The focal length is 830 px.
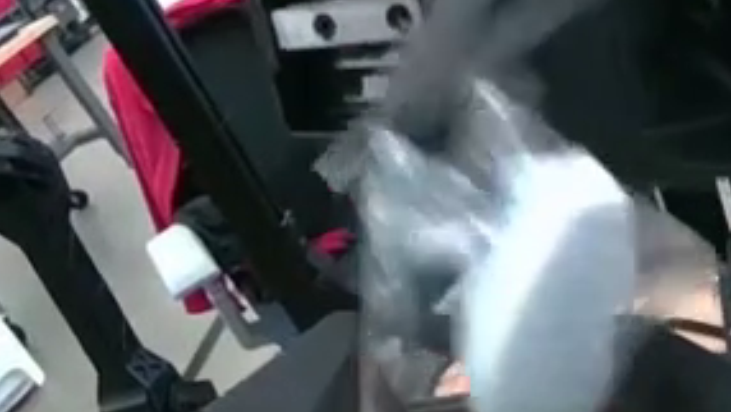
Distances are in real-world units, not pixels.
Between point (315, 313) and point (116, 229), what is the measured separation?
11.494 ft

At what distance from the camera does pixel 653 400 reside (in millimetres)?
88

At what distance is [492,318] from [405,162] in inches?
0.96

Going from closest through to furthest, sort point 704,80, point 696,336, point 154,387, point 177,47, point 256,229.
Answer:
point 704,80 < point 177,47 < point 256,229 < point 696,336 < point 154,387

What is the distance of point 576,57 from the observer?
0.105 metres

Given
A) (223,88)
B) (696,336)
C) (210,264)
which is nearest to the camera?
(696,336)

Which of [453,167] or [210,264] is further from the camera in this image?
[210,264]

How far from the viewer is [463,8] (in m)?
0.116

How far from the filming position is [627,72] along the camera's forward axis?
0.112 metres

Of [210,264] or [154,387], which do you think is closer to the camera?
[154,387]

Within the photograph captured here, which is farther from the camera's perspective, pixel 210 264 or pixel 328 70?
pixel 210 264

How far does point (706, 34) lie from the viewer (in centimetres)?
12.8

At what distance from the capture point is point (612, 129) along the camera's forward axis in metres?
0.112

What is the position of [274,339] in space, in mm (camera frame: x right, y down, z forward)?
(-182, 272, 1712)

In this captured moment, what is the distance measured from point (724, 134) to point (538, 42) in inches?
1.82

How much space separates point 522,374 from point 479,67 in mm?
40

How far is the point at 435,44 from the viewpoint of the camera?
0.358 ft

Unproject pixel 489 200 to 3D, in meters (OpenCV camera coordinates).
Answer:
(0.013, -0.001, 0.086)

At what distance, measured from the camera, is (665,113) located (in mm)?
121

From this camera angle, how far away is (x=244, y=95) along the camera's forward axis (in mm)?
1748

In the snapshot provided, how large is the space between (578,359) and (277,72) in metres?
0.138

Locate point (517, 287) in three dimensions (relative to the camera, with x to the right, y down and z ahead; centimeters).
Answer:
(1.4, 0.8, 7.6)

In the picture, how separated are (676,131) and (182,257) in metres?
1.538
